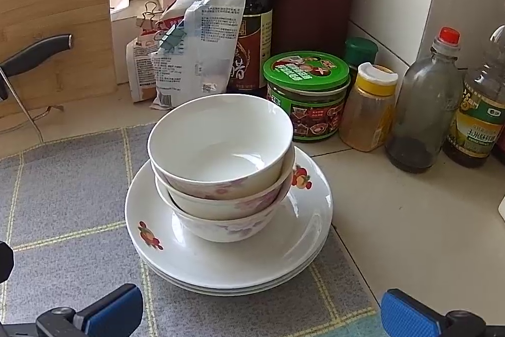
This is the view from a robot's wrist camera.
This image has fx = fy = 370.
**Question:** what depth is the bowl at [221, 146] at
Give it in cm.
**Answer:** It's roughly 31.4 centimetres from the lens.

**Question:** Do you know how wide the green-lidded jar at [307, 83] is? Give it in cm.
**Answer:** I'd put it at 9.2 centimetres.

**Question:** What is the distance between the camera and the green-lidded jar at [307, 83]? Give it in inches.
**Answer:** It's 15.5 inches away.

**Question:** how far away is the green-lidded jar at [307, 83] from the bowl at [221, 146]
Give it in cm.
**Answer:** Approximately 14.4 centimetres.

